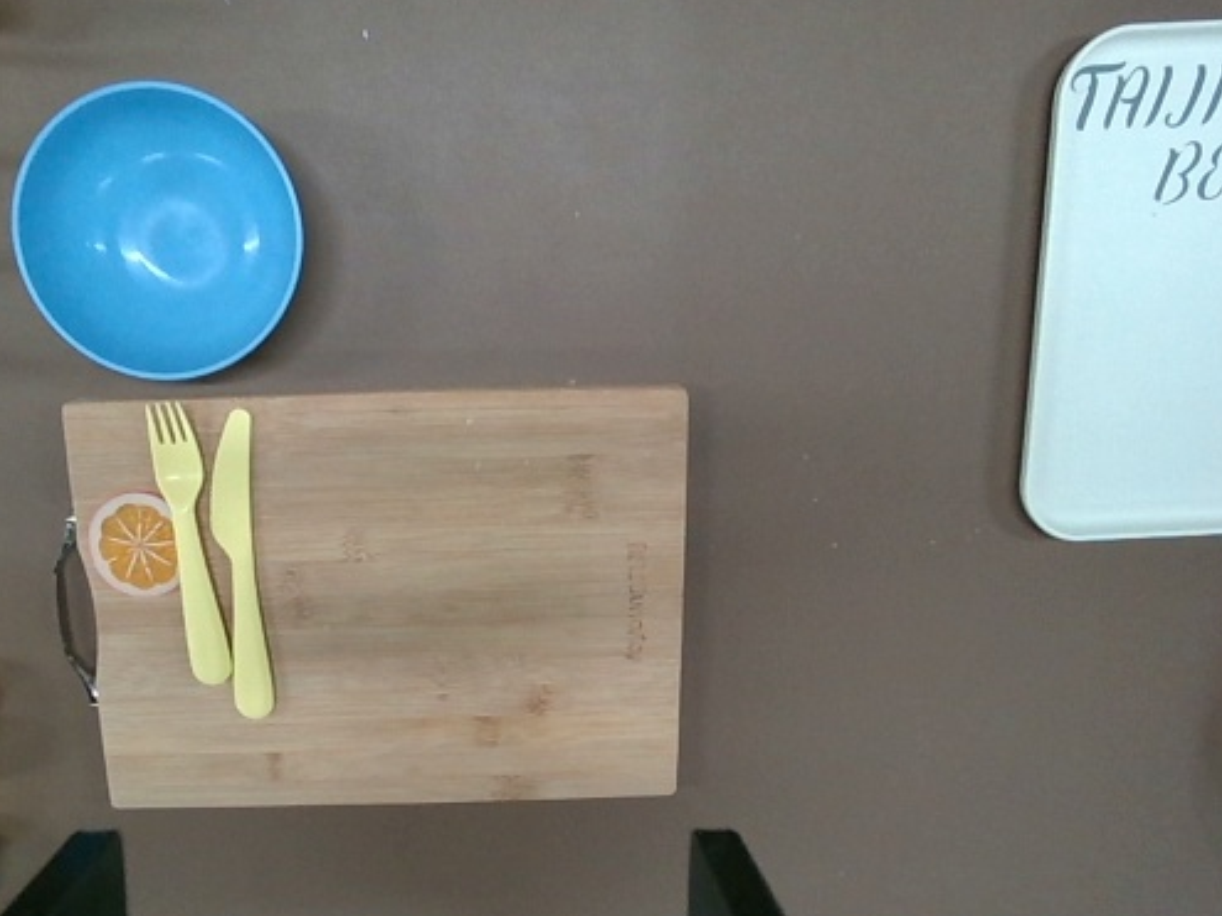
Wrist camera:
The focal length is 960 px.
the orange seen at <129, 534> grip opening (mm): 46
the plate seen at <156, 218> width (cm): 13.2
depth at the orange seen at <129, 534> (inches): 20.1
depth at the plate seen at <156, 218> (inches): 18.7
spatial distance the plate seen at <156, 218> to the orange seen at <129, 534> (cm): 16.5
